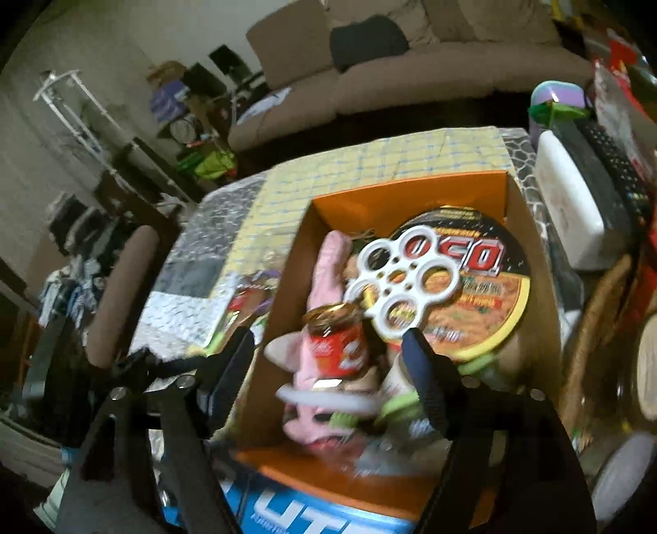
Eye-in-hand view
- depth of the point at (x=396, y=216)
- 0.29m
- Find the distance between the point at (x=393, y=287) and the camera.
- 0.22m
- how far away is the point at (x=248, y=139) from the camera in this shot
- 1.07m
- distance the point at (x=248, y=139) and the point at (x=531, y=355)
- 1.27m
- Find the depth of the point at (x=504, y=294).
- 0.18m
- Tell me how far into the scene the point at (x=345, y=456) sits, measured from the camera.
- 0.18m
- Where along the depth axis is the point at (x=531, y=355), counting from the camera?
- 0.16m
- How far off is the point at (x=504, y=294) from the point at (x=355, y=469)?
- 0.20m
